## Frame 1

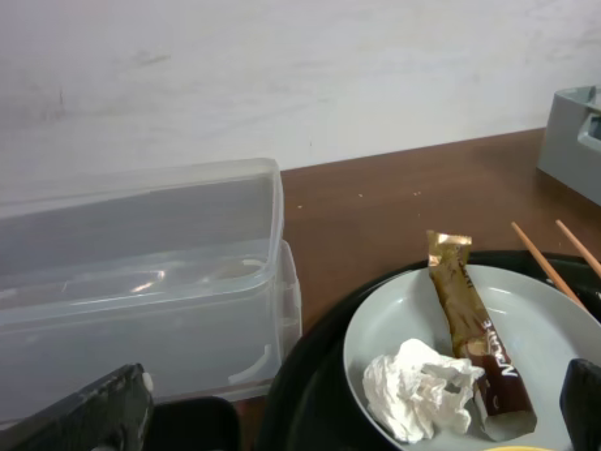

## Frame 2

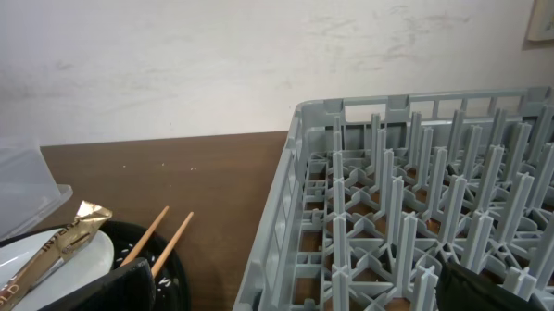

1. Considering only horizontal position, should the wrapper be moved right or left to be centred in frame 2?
right
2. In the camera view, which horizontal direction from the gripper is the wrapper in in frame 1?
right
